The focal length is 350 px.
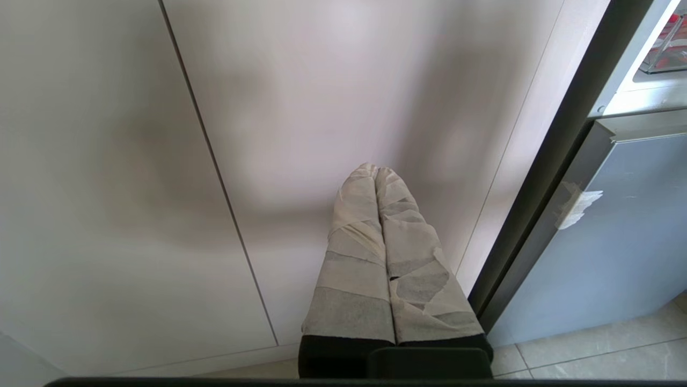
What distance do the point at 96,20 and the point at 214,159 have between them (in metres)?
0.194

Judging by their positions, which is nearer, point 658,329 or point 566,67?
point 566,67

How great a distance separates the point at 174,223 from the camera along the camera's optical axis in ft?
1.752

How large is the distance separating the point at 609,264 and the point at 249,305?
0.806m

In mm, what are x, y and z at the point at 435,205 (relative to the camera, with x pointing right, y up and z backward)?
(167, -13, -640)

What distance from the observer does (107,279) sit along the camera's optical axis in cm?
59.3

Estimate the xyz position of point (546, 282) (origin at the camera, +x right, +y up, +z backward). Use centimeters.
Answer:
(45.8, -19.1, -78.4)

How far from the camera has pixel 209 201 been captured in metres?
0.519

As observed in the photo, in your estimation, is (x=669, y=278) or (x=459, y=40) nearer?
(x=459, y=40)

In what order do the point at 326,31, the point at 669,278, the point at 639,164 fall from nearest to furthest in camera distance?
the point at 326,31
the point at 639,164
the point at 669,278

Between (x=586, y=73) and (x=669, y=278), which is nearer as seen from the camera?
(x=586, y=73)

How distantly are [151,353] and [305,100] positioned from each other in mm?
742

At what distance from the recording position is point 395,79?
441 millimetres

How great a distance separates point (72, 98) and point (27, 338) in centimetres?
56.4

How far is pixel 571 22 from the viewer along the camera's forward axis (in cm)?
43.8

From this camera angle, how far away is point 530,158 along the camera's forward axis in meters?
0.607

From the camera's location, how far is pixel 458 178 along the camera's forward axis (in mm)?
602

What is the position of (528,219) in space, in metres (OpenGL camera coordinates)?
(0.371, -0.043, -0.701)

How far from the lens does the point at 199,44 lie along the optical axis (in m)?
0.363

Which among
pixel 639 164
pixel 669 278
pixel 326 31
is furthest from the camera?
pixel 669 278

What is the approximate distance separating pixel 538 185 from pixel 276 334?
0.689 meters

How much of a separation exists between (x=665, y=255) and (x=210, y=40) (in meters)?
1.039

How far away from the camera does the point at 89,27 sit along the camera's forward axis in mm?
332
